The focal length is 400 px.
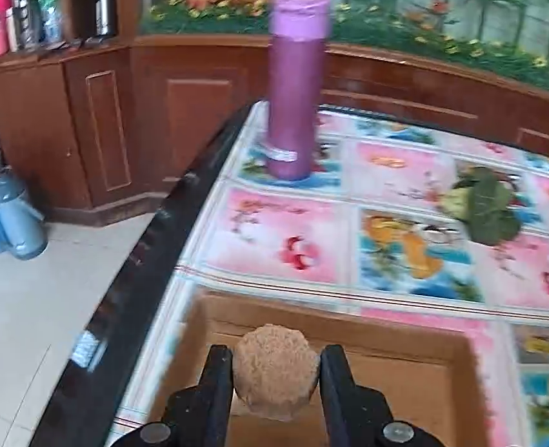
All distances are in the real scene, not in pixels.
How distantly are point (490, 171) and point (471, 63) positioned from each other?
0.865 m

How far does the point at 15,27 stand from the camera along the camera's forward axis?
3.883 feet

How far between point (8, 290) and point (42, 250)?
23.6 centimetres

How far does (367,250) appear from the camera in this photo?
15.10 inches

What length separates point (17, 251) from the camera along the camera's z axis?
1.344 meters

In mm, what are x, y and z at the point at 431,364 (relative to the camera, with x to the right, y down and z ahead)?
(123, 108, 277)

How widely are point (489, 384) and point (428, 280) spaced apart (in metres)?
0.118

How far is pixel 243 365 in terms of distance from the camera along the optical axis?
10.8 centimetres

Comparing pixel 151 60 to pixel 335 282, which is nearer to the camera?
pixel 335 282

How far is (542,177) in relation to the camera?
522 mm

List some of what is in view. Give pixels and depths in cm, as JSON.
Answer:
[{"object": "cardboard tray", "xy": [408, 354], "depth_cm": 27.7}, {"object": "tan rough-skinned ball", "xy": [276, 381], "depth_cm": 10.6}]

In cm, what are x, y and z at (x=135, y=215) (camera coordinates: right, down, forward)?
(-58.6, -3.9, 160.2)

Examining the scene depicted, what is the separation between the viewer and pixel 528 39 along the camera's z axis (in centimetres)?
110.7

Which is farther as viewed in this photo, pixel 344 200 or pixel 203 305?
pixel 344 200

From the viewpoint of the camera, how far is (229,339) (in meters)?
0.290

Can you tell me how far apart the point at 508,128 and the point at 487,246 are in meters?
1.087

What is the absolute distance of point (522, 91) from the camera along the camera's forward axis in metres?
1.124

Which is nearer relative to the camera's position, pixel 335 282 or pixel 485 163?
pixel 335 282
